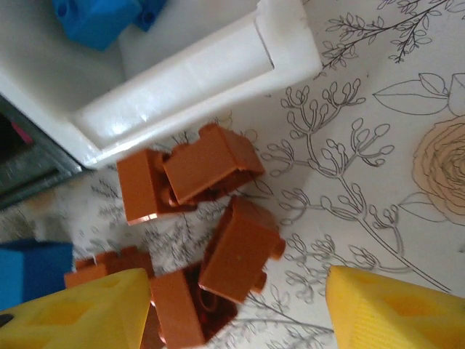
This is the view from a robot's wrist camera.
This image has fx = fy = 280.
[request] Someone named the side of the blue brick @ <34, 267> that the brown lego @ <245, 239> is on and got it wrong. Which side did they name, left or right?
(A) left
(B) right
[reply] A
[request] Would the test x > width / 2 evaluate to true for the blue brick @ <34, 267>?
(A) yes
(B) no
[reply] B
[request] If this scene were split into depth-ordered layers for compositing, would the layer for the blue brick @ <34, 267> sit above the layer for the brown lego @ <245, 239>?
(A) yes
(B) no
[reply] B
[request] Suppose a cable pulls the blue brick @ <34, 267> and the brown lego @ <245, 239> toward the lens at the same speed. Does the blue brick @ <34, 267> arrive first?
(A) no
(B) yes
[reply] A
